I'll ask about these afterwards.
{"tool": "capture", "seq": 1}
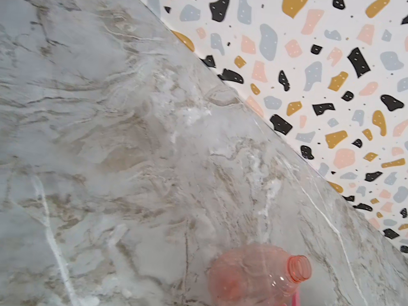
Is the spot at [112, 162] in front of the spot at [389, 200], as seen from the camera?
yep
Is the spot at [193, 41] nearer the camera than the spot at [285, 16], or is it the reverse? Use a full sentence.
Of the spot at [193, 41] and the spot at [285, 16], the shallower in depth is the spot at [285, 16].
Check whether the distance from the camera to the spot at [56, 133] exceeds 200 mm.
yep
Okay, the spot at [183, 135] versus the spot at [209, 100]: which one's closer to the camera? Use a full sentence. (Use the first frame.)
Of the two, the spot at [183, 135] and the spot at [209, 100], the one nearest the camera is the spot at [183, 135].
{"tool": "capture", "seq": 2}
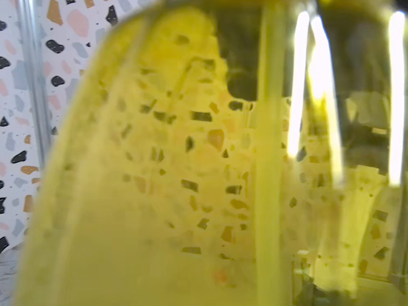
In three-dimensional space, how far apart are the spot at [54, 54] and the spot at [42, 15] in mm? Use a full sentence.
distance from the spot at [54, 54] to the spot at [42, 15] is roughly 83 mm
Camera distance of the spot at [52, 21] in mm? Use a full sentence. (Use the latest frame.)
Looking through the camera, the spot at [52, 21] is about 787 mm away.
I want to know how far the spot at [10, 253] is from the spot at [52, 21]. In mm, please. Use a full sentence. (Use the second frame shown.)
Taking depth into account, the spot at [10, 253] and the spot at [52, 21] are 547 mm apart.
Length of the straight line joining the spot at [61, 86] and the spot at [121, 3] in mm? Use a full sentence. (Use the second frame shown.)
The 3D distance between the spot at [61, 86] and the spot at [121, 3] comes to 265 mm.
